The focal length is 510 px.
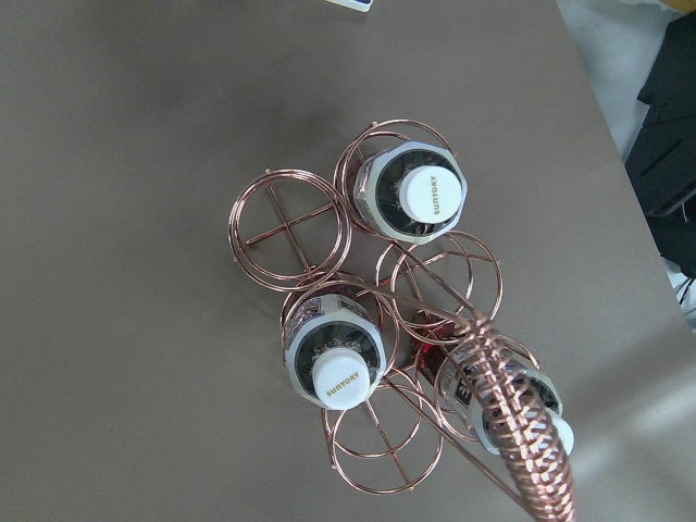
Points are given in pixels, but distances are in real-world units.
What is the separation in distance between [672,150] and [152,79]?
0.505 metres

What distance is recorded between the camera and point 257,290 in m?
0.471

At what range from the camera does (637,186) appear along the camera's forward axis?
0.543 m

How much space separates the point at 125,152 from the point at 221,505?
33.9 centimetres

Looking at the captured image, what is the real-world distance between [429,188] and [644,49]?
47.6 centimetres

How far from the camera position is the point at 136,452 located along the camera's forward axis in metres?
0.469

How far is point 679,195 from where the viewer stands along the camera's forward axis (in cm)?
51.8

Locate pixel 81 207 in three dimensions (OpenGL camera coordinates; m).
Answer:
(-0.235, 0.050, -0.443)

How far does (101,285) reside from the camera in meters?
0.452

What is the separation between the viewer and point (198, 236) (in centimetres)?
45.9

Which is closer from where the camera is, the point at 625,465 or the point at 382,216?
the point at 382,216

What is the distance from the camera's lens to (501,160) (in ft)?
1.614

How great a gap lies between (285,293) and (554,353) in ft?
0.922

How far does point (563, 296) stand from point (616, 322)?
6.6cm

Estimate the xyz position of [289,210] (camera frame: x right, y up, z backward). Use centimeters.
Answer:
(-5.4, 5.0, -46.9)

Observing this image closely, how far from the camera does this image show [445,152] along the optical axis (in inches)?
11.90

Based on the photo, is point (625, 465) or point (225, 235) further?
point (625, 465)

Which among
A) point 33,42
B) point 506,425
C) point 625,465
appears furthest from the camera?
point 625,465

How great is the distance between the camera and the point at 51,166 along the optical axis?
0.437 m

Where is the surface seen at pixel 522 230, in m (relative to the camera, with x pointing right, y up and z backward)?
(0.172, 0.034, -0.501)

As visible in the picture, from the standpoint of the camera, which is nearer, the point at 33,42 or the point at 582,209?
the point at 33,42

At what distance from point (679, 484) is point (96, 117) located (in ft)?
2.299

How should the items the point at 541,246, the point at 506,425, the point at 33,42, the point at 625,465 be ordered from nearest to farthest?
the point at 506,425
the point at 33,42
the point at 541,246
the point at 625,465
